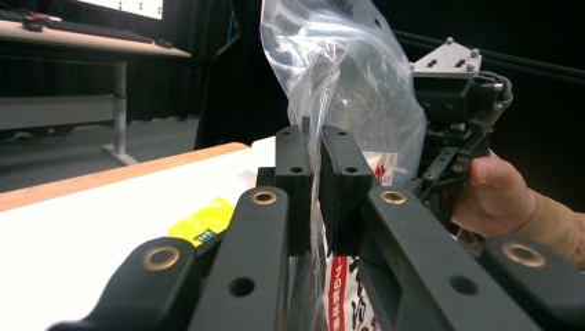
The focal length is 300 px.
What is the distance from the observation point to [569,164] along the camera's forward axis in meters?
0.823

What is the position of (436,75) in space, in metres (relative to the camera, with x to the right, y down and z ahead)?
(0.115, -0.072, 0.237)

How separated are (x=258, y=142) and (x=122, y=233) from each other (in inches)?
9.97

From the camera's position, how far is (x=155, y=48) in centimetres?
130.6

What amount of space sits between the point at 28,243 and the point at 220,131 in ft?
4.357

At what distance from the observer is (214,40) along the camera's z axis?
2.365 metres

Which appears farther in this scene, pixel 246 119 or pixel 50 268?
pixel 246 119

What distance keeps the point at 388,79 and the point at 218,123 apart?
152.3cm

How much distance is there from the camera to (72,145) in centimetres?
185.7

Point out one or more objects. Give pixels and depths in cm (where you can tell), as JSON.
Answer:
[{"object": "film", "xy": [345, 76]}, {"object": "yellow packet", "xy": [203, 221], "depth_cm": 42.5}]

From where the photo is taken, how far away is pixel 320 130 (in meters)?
0.113

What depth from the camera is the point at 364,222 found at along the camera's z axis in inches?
3.21

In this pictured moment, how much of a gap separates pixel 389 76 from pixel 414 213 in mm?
115

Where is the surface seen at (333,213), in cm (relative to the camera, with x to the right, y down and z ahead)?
(1.2, 1.4, 8.7)

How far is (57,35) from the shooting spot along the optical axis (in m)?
1.077

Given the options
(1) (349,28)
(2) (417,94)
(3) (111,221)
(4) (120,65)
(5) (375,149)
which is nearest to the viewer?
(1) (349,28)

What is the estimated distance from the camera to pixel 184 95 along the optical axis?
2619 mm

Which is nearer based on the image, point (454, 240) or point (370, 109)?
point (454, 240)
